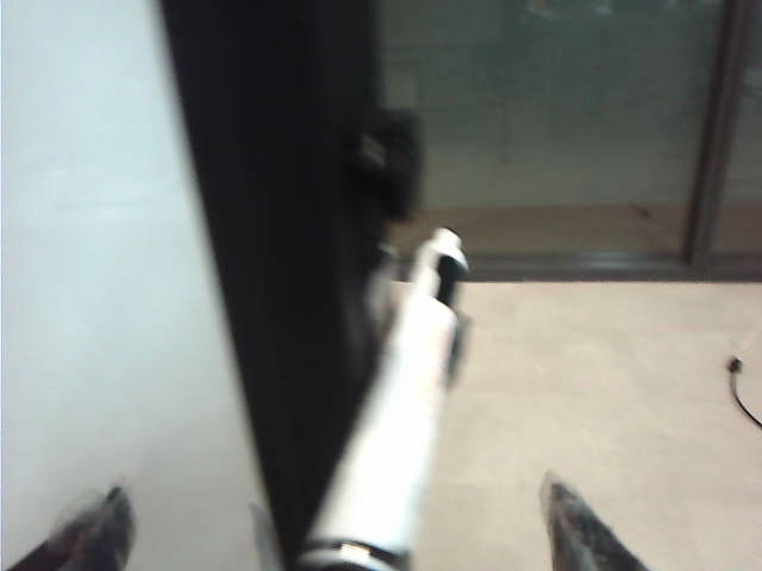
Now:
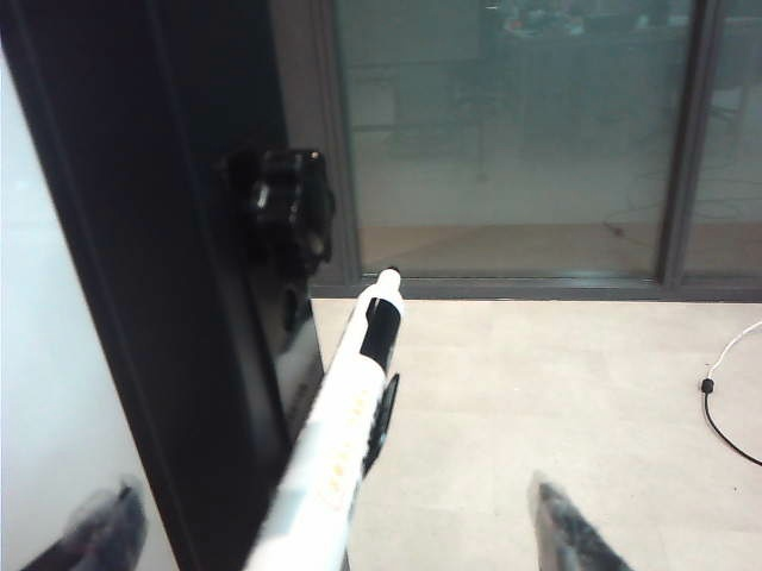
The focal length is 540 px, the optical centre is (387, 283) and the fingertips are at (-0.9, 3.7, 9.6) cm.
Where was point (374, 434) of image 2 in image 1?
[450, 364]
